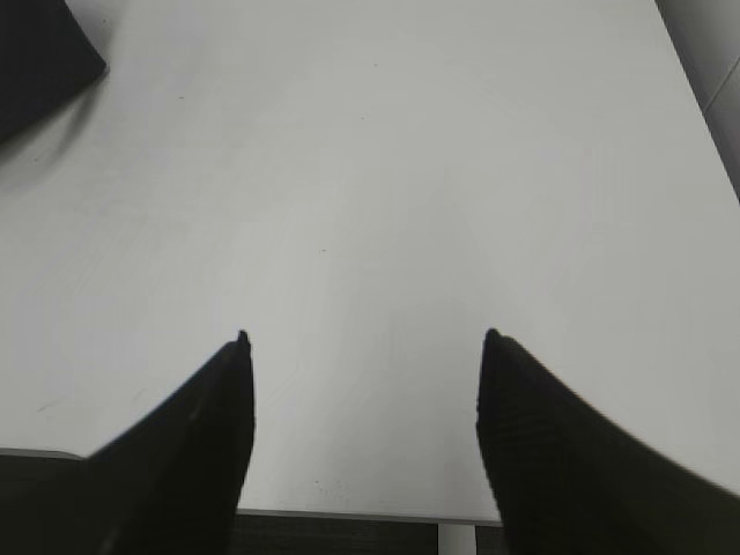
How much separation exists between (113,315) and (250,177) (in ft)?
0.47

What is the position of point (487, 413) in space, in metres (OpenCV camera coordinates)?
(0.024, 0.033, 0.121)

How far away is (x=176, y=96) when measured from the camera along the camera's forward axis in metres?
0.50

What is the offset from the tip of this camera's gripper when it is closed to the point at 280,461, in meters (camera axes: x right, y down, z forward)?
(-0.051, 0.092, 0.203)

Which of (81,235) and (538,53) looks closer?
(81,235)

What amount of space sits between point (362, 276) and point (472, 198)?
0.11 meters

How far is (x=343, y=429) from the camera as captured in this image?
0.34 m

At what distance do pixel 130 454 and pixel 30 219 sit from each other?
1.330 feet

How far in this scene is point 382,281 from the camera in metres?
0.39

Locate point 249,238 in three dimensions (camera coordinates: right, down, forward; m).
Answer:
(-0.090, -0.013, 0.414)

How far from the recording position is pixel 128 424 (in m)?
0.34

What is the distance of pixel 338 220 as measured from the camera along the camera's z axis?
42.5 centimetres

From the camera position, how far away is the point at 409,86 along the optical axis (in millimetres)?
515

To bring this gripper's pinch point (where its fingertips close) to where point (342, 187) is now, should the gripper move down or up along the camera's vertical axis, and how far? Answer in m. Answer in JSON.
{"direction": "up", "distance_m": 0.079}

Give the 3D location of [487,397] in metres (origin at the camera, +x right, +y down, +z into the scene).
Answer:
(0.024, 0.030, 0.121)

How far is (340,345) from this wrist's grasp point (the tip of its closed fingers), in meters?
0.25

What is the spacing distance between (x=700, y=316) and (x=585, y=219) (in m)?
0.10

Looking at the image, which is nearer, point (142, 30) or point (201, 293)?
point (201, 293)

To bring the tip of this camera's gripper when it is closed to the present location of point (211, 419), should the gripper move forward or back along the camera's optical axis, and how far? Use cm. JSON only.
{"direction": "back", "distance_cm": 2.9}

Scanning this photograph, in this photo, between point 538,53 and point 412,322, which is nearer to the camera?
point 412,322

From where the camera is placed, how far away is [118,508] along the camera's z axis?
66 mm

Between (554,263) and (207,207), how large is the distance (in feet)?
0.85

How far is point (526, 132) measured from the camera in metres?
0.48

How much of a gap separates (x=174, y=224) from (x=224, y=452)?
1.135 feet

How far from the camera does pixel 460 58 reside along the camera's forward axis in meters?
0.54
